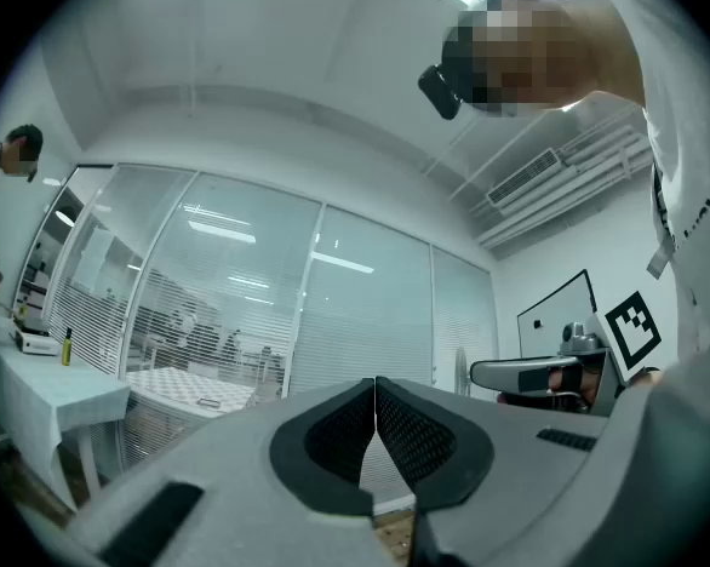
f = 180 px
Operator: Please tell me the depth of the surface at x=454, y=241 as seen from the camera. [metres]
Robot: 1.89 m or so.
Operator: Quick one: depth of the surface at x=514, y=251 (metres)?
Robot: Maybe 1.94 m.
Operator: What's the spatial distance between the surface at x=230, y=350 and the surface at x=454, y=241 (metres)?
Robot: About 2.26 m, straight-line.
Operator: From where this photo was taken, how far away is the surface at x=272, y=178 (metres)?
Robot: Somewhere near 1.30 m.
Operator: how far is the surface at x=295, y=304 from the surface at x=514, y=251 in real life
[metres]
Robot: approx 2.70 m
Operator: The surface at x=350, y=301 or the surface at x=217, y=379: which one is farther away from the camera?
Robot: The surface at x=350, y=301 is deeper.
Operator: At what distance from the camera does the surface at x=295, y=304 appear (metres)?
Robot: About 1.12 m from the camera.
Operator: Say the depth of the surface at x=230, y=350. [metres]
Robot: Maybe 0.91 m.
